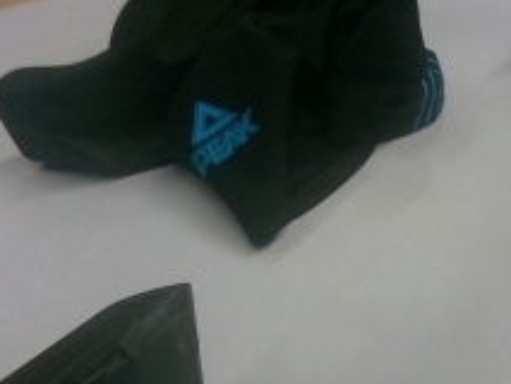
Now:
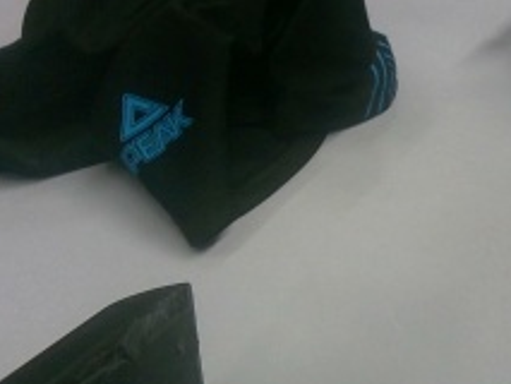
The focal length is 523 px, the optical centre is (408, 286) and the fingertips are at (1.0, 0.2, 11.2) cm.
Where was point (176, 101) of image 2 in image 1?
[244, 110]
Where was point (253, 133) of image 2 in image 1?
[311, 140]
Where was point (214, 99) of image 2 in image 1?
[279, 108]
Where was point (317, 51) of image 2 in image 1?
[373, 66]
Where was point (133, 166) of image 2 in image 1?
[202, 168]
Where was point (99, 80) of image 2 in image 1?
[174, 89]
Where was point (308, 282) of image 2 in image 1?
[357, 281]
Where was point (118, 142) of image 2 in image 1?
[190, 146]
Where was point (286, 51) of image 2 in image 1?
[345, 66]
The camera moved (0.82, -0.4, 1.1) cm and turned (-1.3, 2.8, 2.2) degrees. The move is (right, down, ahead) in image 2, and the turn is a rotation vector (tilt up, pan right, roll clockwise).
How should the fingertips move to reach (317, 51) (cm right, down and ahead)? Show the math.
In image 1: (373, 66)
Lens distortion: small
Corrected for the turn = (373, 66) rotated by (1.3, -2.8, -2.2) degrees = (338, 53)
Shift in x = 338 - 317 = 21 px
Pixels from centre = 338 - 408 = -70 px
Depth = (focal length * move right - pixels from centre * move ahead) / shift = (523 * 0.82 - (-70) * 1.1) / 21 = (428.86 - (-77)) / 21 = 505.86 / 21 = 24.1 cm
Right of the camera = (x - centre x) * depth / focal length = (317 - 408) * 24.1 / 523 = -4.2 cm
Down from the camera = (y - centre y) * depth / focal length = (51 - 286) * 24.1 / 523 = -10.8 cm
Offset = (right, down, depth) - fingertips = (-4.2, -10.8, 24.1) - (1.0, 0.2, 11.2) = (-5.2, -11.0, 12.9) cm
Between the fingers? no
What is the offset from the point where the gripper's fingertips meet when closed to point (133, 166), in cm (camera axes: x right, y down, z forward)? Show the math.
In image 1: (202, 168)
Lens distortion: small
Corrected for the turn = (202, 168) rotated by (1.3, -2.8, -2.2) degrees = (166, 162)
Shift in x = 166 - 133 = 33 px
Pixels from centre = 166 - 408 = -242 px
Depth = (focal length * move right - pixels from centre * move ahead) / shift = (523 * 0.82 - (-242) * 1.1) / 33 = (428.86 - (-266.2)) / 33 = 695.06 / 33 = 21.1 cm
Right of the camera = (x - centre x) * depth / focal length = (133 - 408) * 21.1 / 523 = -11.1 cm
Down from the camera = (y - centre y) * depth / focal length = (166 - 286) * 21.1 / 523 = -4.8 cm
Offset = (right, down, depth) - fingertips = (-11.1, -4.8, 21.1) - (1.0, 0.2, 11.2) = (-12.1, -5.0, 9.9) cm
Between the fingers? no
